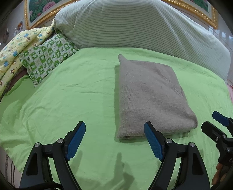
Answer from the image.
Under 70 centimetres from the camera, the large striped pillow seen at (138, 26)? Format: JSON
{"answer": true}

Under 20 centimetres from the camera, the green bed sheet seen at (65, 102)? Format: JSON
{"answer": false}

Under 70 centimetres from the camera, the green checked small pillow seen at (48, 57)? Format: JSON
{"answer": true}

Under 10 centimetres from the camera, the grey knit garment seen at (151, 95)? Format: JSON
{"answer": false}

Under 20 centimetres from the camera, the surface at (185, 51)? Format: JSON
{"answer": false}

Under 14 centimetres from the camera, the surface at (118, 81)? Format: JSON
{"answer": false}

